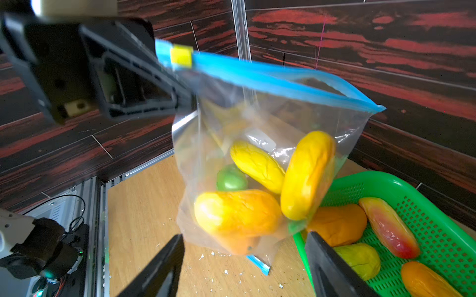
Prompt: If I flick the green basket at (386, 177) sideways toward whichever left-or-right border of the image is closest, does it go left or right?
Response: right

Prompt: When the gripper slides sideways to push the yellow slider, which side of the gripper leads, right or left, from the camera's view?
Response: left

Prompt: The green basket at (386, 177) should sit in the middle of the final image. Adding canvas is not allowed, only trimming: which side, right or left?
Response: left

